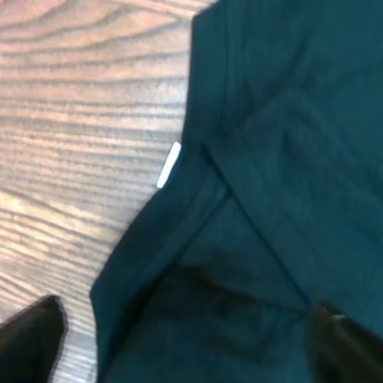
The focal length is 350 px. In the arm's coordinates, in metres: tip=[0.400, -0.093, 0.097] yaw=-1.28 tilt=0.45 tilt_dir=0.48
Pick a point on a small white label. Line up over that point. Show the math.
Small white label: at (168, 165)
Going straight down, the gripper lands at: (201, 249)
Error right in the picture: about -0.019 m
Error up in the picture: about 0.047 m
Picture right, in the arm's axes = (cos(yaw), sin(yaw)) = (cos(-1.28), sin(-1.28)) = (0.287, -0.958)
Picture up, in the arm's axes = (-sin(yaw), cos(yaw)) = (0.958, 0.287)
Move = error right * picture right + error up * picture up = -0.019 * (0.287, -0.958) + 0.047 * (0.958, 0.287) = (0.040, 0.032) m
New position = tip + move = (0.400, -0.093) + (0.040, 0.032) = (0.440, -0.061) m
Length of the move = sqrt(0.040^2 + 0.032^2) = 0.051 m
Lined up to begin with (within 0.02 m)? 0.051 >= 0.02, so no
